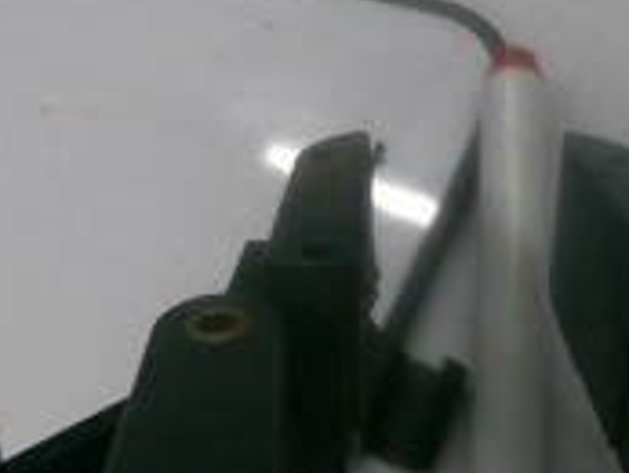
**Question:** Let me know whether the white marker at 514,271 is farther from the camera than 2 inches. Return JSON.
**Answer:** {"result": true}

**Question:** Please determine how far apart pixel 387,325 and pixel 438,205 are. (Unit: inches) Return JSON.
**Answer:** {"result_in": 0.9}

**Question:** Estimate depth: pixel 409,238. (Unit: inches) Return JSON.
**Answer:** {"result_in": 5.2}

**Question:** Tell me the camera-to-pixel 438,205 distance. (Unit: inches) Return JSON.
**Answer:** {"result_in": 5.1}

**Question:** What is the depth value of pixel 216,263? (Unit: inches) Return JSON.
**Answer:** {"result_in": 5.5}

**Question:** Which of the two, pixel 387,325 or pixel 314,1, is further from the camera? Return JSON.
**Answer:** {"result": "pixel 314,1"}

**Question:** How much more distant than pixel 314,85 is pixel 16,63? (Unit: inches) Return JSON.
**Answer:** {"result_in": 1.0}

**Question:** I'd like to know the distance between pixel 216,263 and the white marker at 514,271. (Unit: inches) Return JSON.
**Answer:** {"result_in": 2.1}

